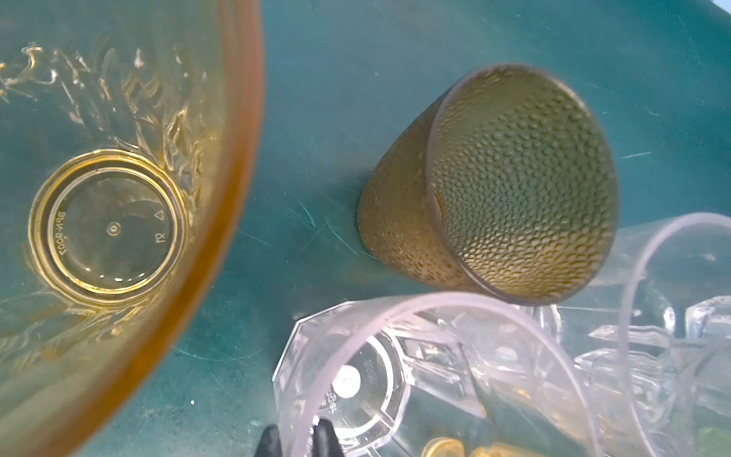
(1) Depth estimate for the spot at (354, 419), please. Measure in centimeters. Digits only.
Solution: 16.4
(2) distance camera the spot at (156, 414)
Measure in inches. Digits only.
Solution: 5.6
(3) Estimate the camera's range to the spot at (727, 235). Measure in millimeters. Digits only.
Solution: 149
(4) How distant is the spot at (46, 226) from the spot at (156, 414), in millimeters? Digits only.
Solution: 85
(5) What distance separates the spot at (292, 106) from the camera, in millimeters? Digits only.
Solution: 181
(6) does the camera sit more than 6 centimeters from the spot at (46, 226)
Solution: yep
